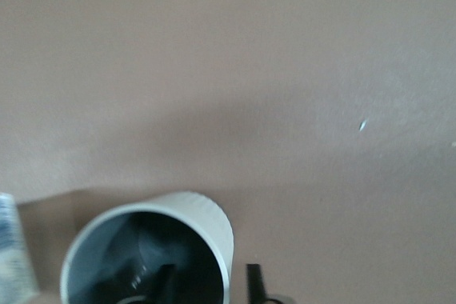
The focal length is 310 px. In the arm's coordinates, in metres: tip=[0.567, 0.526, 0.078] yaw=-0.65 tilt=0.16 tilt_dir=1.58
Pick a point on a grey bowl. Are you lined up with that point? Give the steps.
Grey bowl: pixel (200, 269)
Going straight down, the gripper lands at: (226, 243)
Gap right in the picture ~ -0.017 m
Gap up in the picture ~ -0.014 m
Picture right, in the arm's axes = (cos(yaw), sin(yaw)) = (cos(-0.65), sin(-0.65)) = (0.796, -0.605)
Picture up, in the arm's axes = (-sin(yaw), cos(yaw)) = (0.605, 0.796)
Move = gap right * picture right + gap up * picture up = -0.017 * (0.796, -0.605) + (-0.014) * (0.605, 0.796) = (-0.022, -0.001) m
New position = tip + move = (0.567, 0.526) + (-0.022, -0.001) = (0.545, 0.525) m
Length of the move = sqrt((-0.022)**2 + (-0.001)**2) = 0.022 m
Lined up (within 0.02 m)? 0.022 >= 0.02, so no
